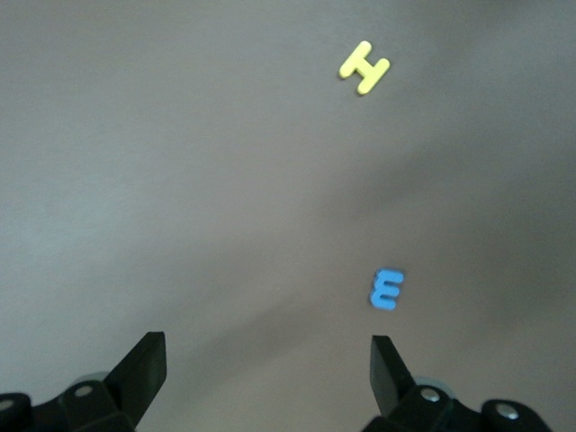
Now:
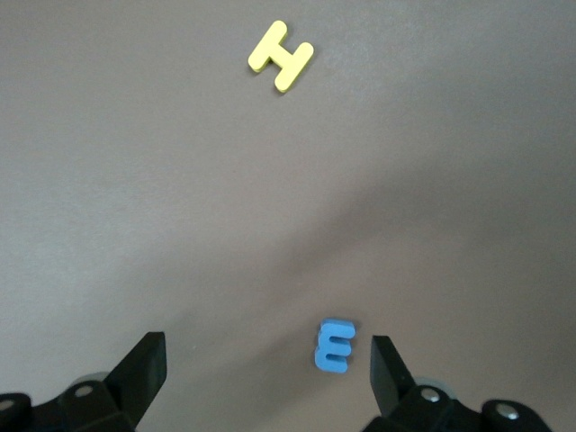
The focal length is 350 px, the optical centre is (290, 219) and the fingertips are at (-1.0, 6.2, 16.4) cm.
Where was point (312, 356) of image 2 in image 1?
[369, 296]
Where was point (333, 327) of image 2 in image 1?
[386, 274]
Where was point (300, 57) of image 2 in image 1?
[379, 69]
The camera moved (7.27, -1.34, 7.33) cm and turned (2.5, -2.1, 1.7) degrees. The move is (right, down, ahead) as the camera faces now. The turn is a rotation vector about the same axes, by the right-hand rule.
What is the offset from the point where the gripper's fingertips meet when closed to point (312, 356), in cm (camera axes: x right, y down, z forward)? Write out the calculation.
Match in image 1: (369, 296)
Lens distortion: small
With the camera's turn undone = (369, 296) rotated by (-2.5, 2.1, -1.7) degrees = (386, 310)
Parallax in x = 386 − 312 = 74 px
Pixels from centre = 386 − 290 = 96 px
Depth = (focal length × move right − pixels from centre × move ahead) ÷ parallax = (350 × 7.27 − 96 × 7.33) ÷ 74 = (2544.5 − 703.68) ÷ 74 = 1840.82 ÷ 74 = 24.9 cm
Right of the camera = (x − centre x) × depth ÷ focal length = (312 − 290) × 24.9 ÷ 350 = 1.6 cm
Down from the camera = (y − centre y) × depth ÷ focal length = (356 − 219) × 24.9 ÷ 350 = 9.7 cm
Offset = (right, down, depth) − fingertips = (1.6, 9.7, 24.9) − (-1.0, 6.2, 16.4) = (2.6, 3.5, 8.5) cm
Between the fingers? no
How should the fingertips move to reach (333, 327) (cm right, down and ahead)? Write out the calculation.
Match in image 1: (386, 274)
Lens distortion: small
With the camera's turn undone = (386, 274) rotated by (-2.5, 2.1, -1.7) degrees = (403, 287)
Parallax in x = 403 − 333 = 70 px
Pixels from centre = 403 − 290 = 113 px
Depth = (focal length × move right − pixels from centre × move ahead) ÷ parallax = (350 × 7.27 − 113 × 7.33) ÷ 70 = (2544.5 − 828.29) ÷ 70 = 1716.21 ÷ 70 = 24.5 cm
Right of the camera = (x − centre x) × depth ÷ focal length = (333 − 290) × 24.5 ÷ 350 = 3.0 cm
Down from the camera = (y − centre y) × depth ÷ focal length = (327 − 219) × 24.5 ÷ 350 = 7.6 cm
Offset = (right, down, depth) − fingertips = (3.0, 7.6, 24.5) − (-1.0, 6.2, 16.4) = (4.0, 1.4, 8.1) cm
Between the fingers? no
